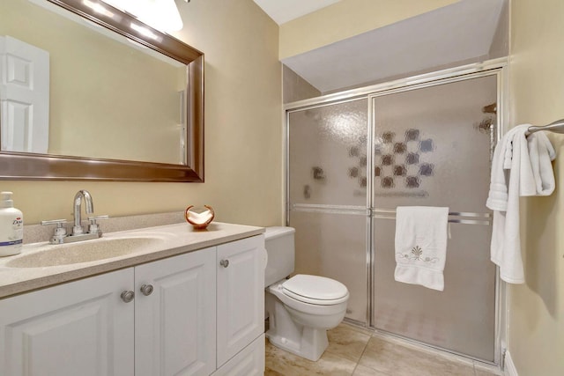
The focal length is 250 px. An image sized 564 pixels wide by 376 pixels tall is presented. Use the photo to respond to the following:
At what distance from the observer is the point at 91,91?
109cm

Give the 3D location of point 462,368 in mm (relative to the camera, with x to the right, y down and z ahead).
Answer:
(1111, 1114, 1517)

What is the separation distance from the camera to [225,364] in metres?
1.05

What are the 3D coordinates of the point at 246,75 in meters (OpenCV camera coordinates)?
(-0.27, -0.87, 1.89)

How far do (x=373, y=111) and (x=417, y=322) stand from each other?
158 centimetres

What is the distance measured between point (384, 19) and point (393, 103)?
1.96ft

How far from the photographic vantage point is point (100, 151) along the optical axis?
1.11m

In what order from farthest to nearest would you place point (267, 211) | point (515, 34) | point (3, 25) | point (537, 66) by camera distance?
point (267, 211), point (515, 34), point (537, 66), point (3, 25)

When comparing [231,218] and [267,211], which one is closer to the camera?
[231,218]

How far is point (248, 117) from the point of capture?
1.91m

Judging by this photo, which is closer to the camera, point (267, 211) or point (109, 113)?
point (109, 113)

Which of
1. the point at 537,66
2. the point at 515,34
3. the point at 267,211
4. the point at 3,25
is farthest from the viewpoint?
the point at 267,211

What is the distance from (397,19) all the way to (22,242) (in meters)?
2.35

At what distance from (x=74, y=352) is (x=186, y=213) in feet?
2.21

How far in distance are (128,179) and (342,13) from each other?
76.6 inches

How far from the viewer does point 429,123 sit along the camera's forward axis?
5.56 ft

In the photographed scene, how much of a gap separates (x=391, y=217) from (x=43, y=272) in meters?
1.86

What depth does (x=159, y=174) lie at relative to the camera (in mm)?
1301

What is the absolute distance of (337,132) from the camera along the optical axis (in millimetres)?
2076

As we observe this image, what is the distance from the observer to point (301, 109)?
7.41ft

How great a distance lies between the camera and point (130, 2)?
1.19 m

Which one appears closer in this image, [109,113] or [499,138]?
[109,113]

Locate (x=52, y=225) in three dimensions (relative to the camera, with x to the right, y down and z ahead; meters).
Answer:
(-0.90, 0.15, 0.96)
